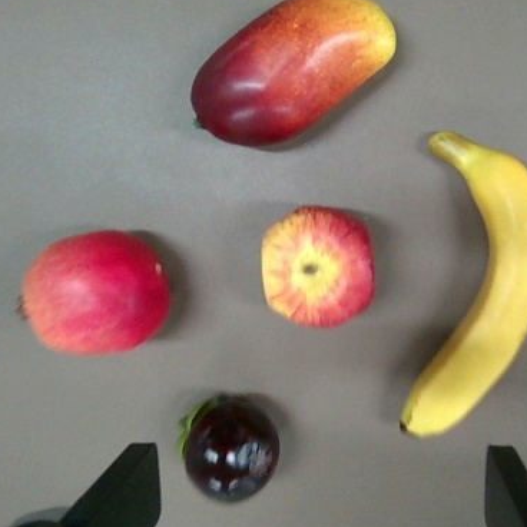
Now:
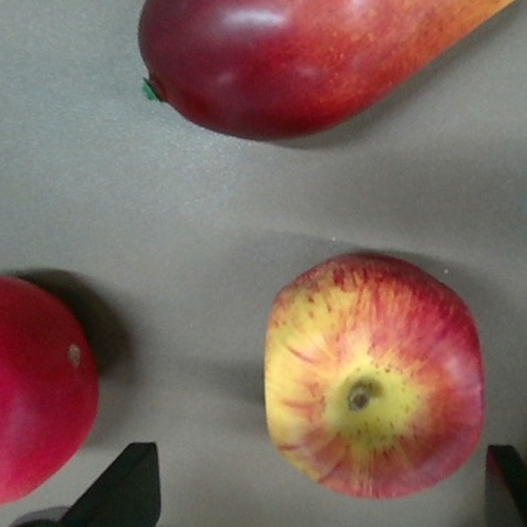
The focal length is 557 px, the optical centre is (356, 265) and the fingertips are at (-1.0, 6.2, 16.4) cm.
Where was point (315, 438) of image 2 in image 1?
[288, 290]
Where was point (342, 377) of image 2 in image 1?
[299, 258]
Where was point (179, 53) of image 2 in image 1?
[212, 104]
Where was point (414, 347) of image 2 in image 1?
[334, 240]
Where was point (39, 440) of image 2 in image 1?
[143, 311]
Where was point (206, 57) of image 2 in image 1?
[226, 106]
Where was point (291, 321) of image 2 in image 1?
[273, 232]
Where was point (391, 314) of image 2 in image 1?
[322, 224]
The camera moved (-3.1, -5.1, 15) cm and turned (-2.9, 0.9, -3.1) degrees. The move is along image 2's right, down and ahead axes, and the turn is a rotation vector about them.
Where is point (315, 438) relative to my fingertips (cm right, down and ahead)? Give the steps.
In image 1: (288, 290)
Lens distortion: small
Without the rotation = (288, 290) rotated by (2.9, -0.9, 3.1) degrees = (279, 258)
Parallax in y = 258 - 438 = -180 px
Pixels from centre = 258 - 265 = -7 px
Depth = (focal length · move down - pixels from centre · move ahead) / parallax = (557 · (-5.1) - (-7) · 15) / (-180) = (-2840.7 - (-105)) / (-180) = -2735.7 / (-180) = 15.2 cm
Right of the camera = (x - centre x) · depth / focal length = (315 - 356) · 15.2 / 557 = -1.1 cm
Down from the camera = (y - centre y) · depth / focal length = (438 - 265) · 15.2 / 557 = 4.7 cm
Offset = (right, down, depth) - fingertips = (-1.1, 4.7, 15.2) - (-1.0, 6.2, 16.4) = (-0.1, -1.5, -1.2) cm
Between the fingers? maybe
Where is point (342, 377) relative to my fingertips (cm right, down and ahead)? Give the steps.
In image 1: (299, 258)
Lens distortion: small
Without the rotation = (299, 258) rotated by (2.9, -0.9, 3.1) degrees = (291, 226)
Parallax in y = 226 - 377 = -151 px
Pixels from centre = 226 - 265 = -39 px
Depth = (focal length · move down - pixels from centre · move ahead) / parallax = (557 · (-5.1) - (-39) · 15) / (-151) = (-2840.7 - (-585)) / (-151) = -2255.7 / (-151) = 14.9 cm
Right of the camera = (x - centre x) · depth / focal length = (342 - 356) · 14.9 / 557 = -0.4 cm
Down from the camera = (y - centre y) · depth / focal length = (377 - 265) · 14.9 / 557 = 3.0 cm
Offset = (right, down, depth) - fingertips = (-0.4, 3.0, 14.9) - (-1.0, 6.2, 16.4) = (0.6, -3.2, -1.5) cm
Between the fingers? no
